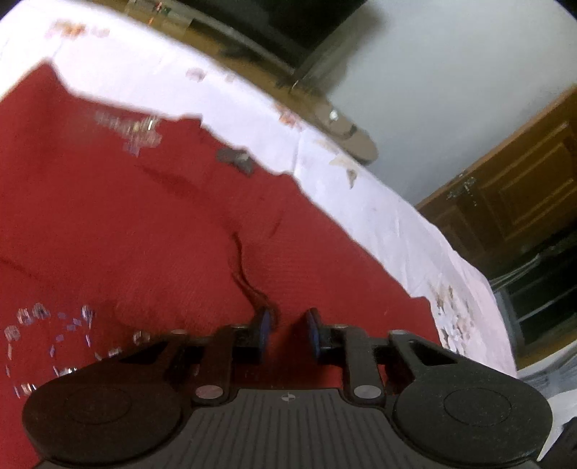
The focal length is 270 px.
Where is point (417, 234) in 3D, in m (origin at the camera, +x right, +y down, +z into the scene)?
(0.273, -0.031, 0.527)

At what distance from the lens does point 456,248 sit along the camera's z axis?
1374 mm

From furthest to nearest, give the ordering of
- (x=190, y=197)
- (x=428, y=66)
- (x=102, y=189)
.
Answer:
1. (x=428, y=66)
2. (x=190, y=197)
3. (x=102, y=189)

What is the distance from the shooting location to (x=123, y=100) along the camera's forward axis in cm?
20.0

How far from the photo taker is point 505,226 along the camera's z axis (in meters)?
1.204

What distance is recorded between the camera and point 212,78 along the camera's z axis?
1.069ft

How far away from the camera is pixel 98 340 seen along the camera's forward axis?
102mm

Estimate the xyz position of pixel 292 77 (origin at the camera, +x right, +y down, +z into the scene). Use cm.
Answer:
(1.4, -58.9, 79.4)

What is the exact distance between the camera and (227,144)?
0.847ft

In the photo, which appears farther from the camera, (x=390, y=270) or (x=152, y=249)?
(x=390, y=270)

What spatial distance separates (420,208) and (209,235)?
1294 millimetres

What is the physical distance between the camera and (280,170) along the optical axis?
1.024 feet

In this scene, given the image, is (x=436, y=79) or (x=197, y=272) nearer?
(x=197, y=272)

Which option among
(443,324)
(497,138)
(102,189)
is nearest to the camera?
(102,189)

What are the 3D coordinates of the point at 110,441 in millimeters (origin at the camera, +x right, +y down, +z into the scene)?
(-37, 40, 35)

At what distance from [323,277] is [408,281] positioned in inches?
9.26

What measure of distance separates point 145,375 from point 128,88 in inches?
11.19

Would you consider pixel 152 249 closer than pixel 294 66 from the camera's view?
Yes

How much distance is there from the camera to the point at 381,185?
53.1 cm

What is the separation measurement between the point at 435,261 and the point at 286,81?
2.373 feet

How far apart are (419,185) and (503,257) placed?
889 mm

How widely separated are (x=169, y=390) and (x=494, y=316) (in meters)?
0.940

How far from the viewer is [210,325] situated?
14.8 centimetres
